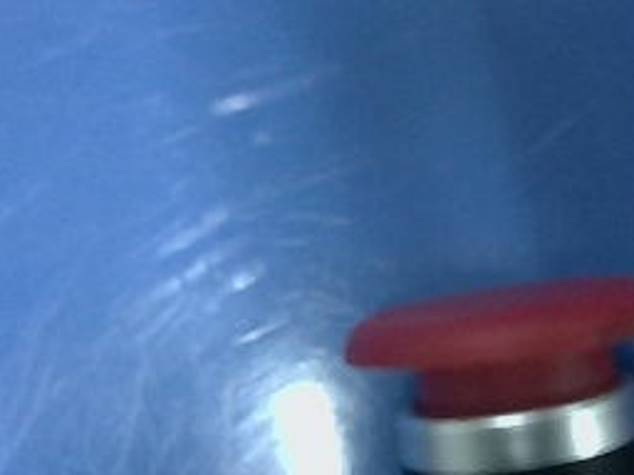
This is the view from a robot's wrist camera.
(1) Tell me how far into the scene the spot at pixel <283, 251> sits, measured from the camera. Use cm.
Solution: 15.6 centimeters or so.
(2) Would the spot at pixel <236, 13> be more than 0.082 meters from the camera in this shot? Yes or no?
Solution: yes
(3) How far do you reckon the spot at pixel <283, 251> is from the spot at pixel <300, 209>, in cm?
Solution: I'd say 0.6 centimeters.
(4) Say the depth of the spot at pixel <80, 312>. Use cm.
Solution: That's 15.8 centimeters.
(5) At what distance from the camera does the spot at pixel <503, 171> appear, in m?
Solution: I'd say 0.153 meters.
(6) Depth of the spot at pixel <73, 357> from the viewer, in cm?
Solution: Somewhere near 15.8 centimeters.
